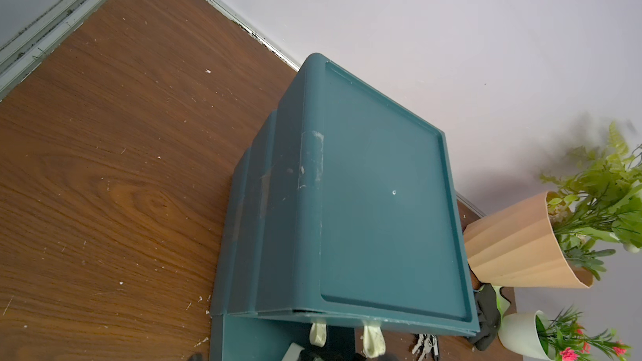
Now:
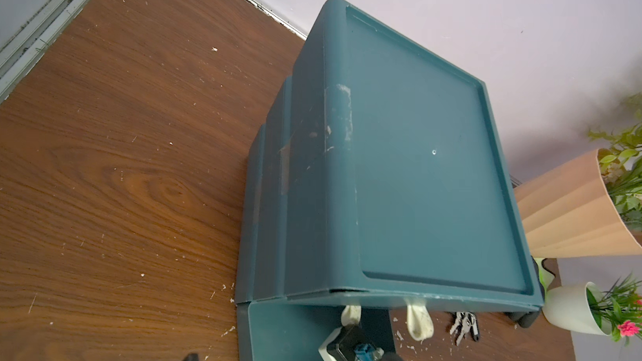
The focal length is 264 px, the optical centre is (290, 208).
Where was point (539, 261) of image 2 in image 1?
[497, 288]
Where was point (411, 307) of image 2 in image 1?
[367, 327]
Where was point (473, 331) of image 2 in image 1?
[434, 352]
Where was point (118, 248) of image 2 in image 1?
[98, 255]
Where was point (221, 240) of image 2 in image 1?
[200, 253]
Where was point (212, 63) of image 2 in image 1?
[205, 84]
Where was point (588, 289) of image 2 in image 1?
[538, 317]
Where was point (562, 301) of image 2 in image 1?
[515, 327]
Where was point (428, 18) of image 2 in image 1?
[406, 63]
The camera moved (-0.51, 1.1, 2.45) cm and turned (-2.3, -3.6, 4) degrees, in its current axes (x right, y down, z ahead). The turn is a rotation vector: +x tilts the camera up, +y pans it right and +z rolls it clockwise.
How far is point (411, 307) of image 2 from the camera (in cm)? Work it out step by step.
In image 1: (367, 327)
Lens distortion: small, but non-square pixels can throw off triangulation
Depth ~ 19.2 cm
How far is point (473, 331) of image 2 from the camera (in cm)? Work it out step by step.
In image 1: (434, 352)
Lens distortion: small, but non-square pixels can throw off triangulation
Depth ~ 48.4 cm
